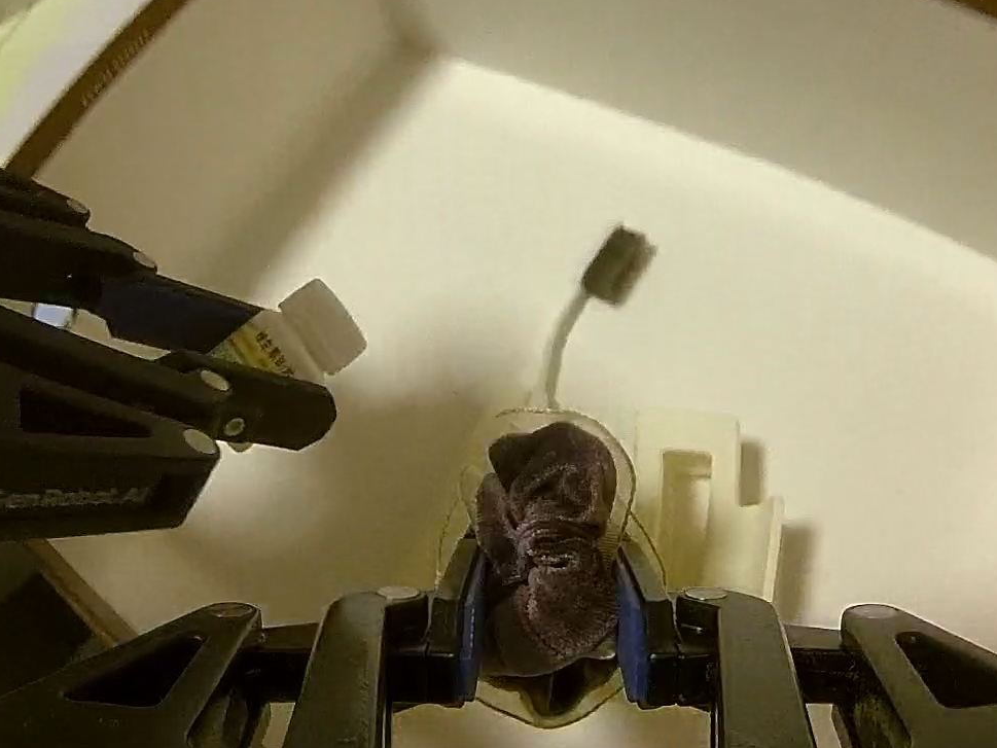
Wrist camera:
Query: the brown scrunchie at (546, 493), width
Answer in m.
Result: 0.020
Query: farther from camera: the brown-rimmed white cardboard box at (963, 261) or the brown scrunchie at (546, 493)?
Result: brown-rimmed white cardboard box
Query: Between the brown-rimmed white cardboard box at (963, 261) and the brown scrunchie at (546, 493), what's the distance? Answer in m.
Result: 0.212
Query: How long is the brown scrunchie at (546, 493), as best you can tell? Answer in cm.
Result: 4.3
